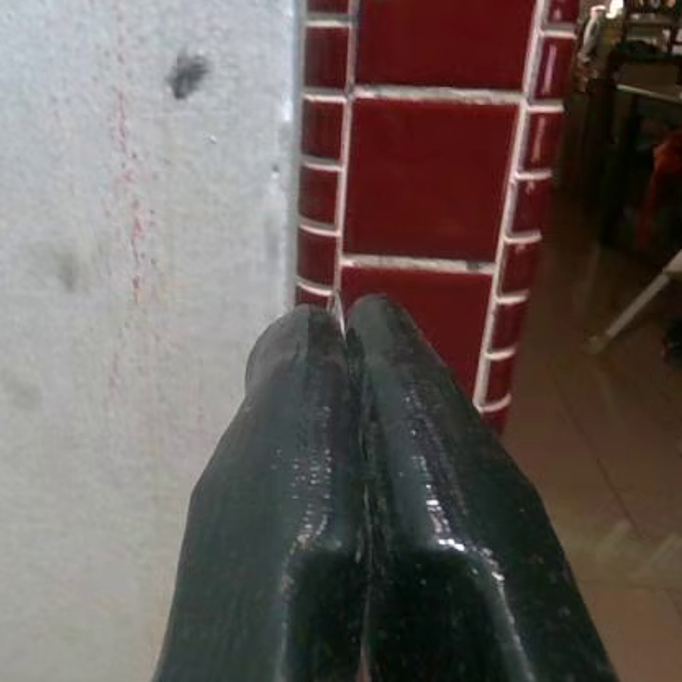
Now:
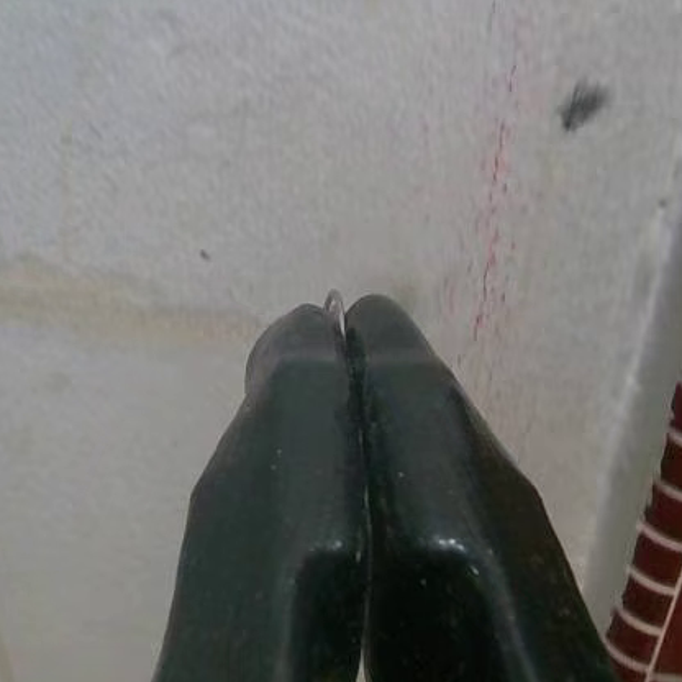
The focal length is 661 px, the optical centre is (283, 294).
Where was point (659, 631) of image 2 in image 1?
hidden
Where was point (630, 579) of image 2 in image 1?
hidden
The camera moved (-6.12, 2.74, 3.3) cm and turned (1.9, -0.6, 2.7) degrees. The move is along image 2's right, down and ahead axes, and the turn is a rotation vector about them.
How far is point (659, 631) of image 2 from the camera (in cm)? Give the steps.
Same point in image 1: hidden, so can't triangulate
Estimated depth: about 27.0 cm
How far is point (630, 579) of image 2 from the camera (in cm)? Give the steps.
Same point in image 1: hidden, so can't triangulate
Estimated depth: about 27.3 cm
